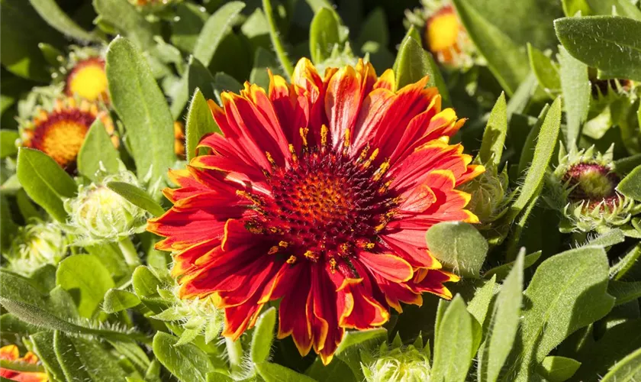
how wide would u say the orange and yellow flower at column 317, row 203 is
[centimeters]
~7 centimeters
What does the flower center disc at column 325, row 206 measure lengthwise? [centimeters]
~3 centimeters
